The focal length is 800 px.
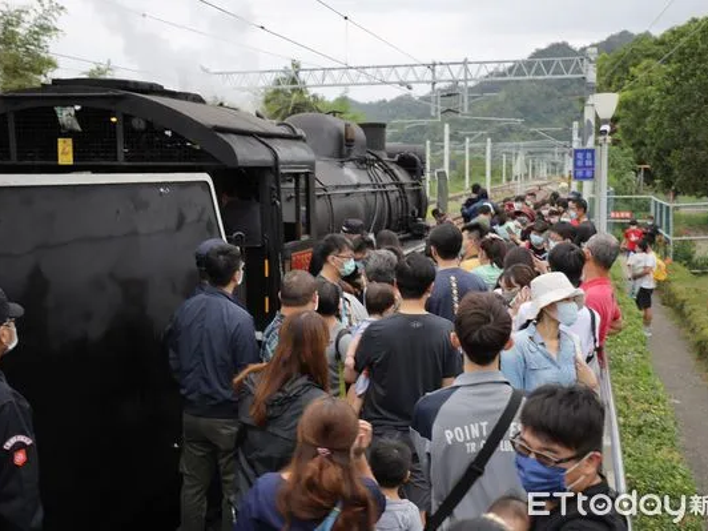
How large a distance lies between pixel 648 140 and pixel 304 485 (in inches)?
1571

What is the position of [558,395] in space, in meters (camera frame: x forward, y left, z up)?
(2.46, -0.63, -0.40)

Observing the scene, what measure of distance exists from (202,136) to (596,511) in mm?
4566

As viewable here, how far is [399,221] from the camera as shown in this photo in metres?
14.0

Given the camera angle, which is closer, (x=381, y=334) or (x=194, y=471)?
(x=381, y=334)

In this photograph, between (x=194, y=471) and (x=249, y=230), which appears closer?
(x=194, y=471)

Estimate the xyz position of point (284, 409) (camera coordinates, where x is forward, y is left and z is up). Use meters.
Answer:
(3.41, 0.30, -0.61)

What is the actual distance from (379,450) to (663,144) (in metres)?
30.9

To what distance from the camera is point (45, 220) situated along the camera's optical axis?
154 inches

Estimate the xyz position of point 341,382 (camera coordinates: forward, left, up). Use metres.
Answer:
(4.94, 0.08, -0.72)

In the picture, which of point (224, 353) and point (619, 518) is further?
point (224, 353)

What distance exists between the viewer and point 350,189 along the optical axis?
11191 millimetres

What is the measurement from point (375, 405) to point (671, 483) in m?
2.70

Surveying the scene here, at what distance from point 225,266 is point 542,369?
1.84 metres

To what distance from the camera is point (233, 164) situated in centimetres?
612

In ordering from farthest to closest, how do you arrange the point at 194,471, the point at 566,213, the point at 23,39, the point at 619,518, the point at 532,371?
1. the point at 23,39
2. the point at 566,213
3. the point at 194,471
4. the point at 532,371
5. the point at 619,518

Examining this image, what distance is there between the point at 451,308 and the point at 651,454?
225 centimetres

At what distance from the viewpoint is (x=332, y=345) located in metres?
4.50

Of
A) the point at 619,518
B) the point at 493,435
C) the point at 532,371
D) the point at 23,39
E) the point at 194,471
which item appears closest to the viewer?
the point at 619,518

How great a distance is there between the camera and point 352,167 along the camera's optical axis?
479 inches

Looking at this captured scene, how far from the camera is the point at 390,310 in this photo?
464 centimetres

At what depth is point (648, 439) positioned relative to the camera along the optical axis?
6555mm

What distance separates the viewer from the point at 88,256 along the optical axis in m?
4.20
